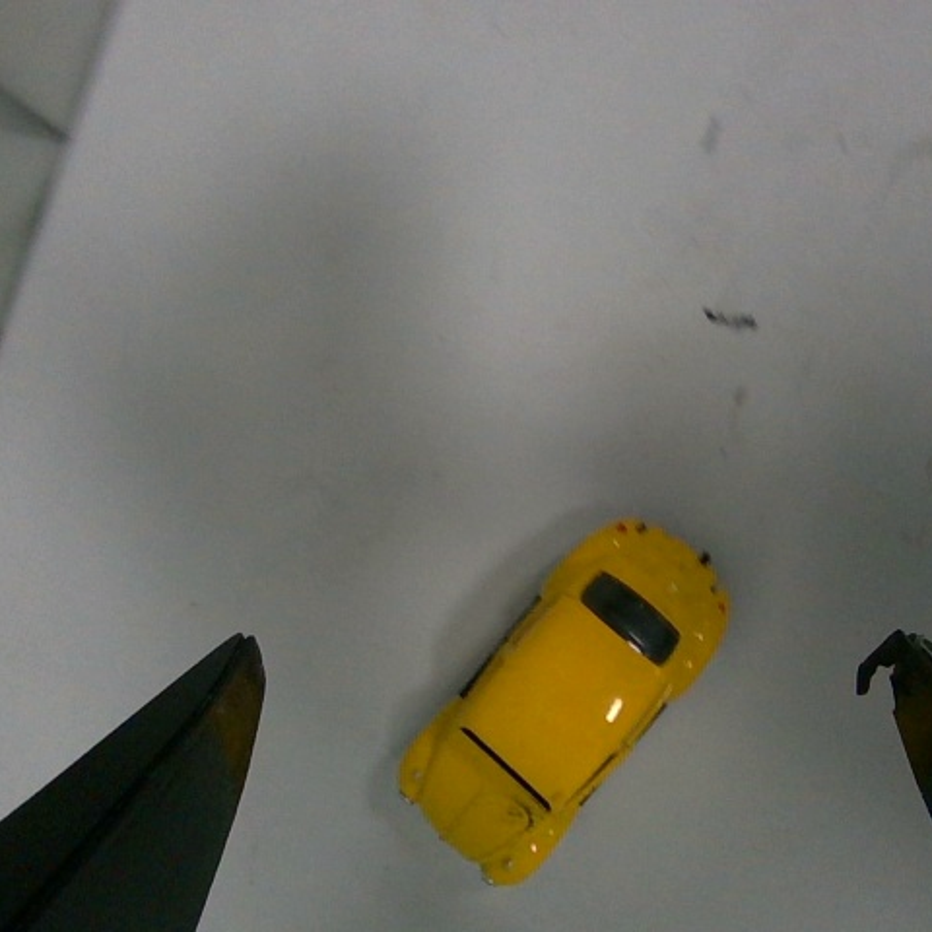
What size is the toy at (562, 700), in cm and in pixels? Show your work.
True size ≈ 9.7 cm
Endpoints: (445, 841), (691, 546)
Size in pixels = √((691 − 445)² + (841 − 546)²) = 384 px
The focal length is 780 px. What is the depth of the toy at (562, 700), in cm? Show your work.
Depth = focal length × true size ÷ size in pixels = 780 × 9.7 ÷ 384 = 19.7 cm
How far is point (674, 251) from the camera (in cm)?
21.7
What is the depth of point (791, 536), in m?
0.205
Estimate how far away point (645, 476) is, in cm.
21.7
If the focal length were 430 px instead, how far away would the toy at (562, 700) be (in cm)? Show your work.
Depth = focal length × true size ÷ size in pixels = 430 × 9.7 ÷ 384 = 10.9 cm
